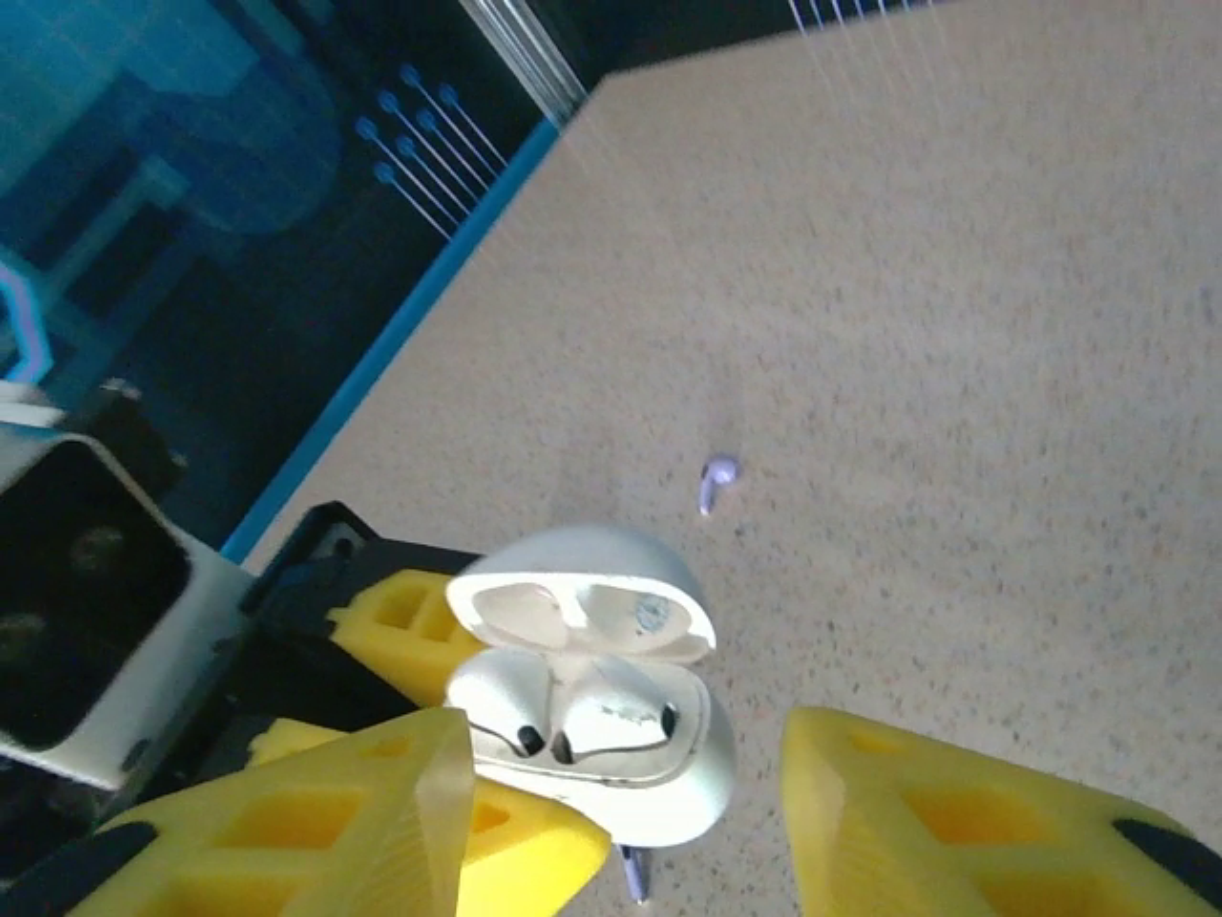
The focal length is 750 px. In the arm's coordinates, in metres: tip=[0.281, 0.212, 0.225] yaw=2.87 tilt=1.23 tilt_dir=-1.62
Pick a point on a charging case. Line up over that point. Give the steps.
Charging case: pixel (659, 774)
Where the gripper would land: (678, 773)
Error right in the picture ≈ -0.002 m
Error up in the picture ≈ 0.000 m
Picture right, in the arm's axes = (cos(yaw), sin(yaw)) = (cos(2.87), sin(2.87)) = (-0.963, 0.268)
Picture up, in the arm's axes = (-sin(yaw), cos(yaw)) = (-0.268, -0.963)
Move = error right × picture right + error up × picture up = -0.002 × (-0.963, 0.268) + 0.000 × (-0.268, -0.963) = (0.002, -0.001) m
Goal = tip + move = (0.281, 0.212) + (0.002, -0.001) = (0.283, 0.211) m
Distance to move = √(0.002² + (-0.001)²) = 0.002 m
Lined up before the move (within 0.02 m)? 0.002 < 0.02, so yes
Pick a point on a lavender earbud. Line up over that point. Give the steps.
Lavender earbud: pixel (716, 480)
Where the gripper would land: (678, 773)
Error right in the picture ≈ -0.072 m (measured in the arm's xy plane; from this camera angle, the point appears right of the landing spot)
Error up in the picture ≈ 0.217 m
Picture right, in the arm's axes = (cos(yaw), sin(yaw)) = (cos(2.87), sin(2.87)) = (-0.963, 0.268)
Picture up, in the arm's axes = (-sin(yaw), cos(yaw)) = (-0.268, -0.963)
Move = error right × picture right + error up × picture up = -0.072 × (-0.963, 0.268) + 0.217 × (-0.268, -0.963) = (0.011, -0.228) m
Goal = tip + move = (0.281, 0.212) + (0.011, -0.228) = (0.292, -0.016) m
Distance to move = √(0.011² + (-0.228)²) = 0.228 m
Lined up before the move (within 0.02 m)? 0.228 ≥ 0.02, so no
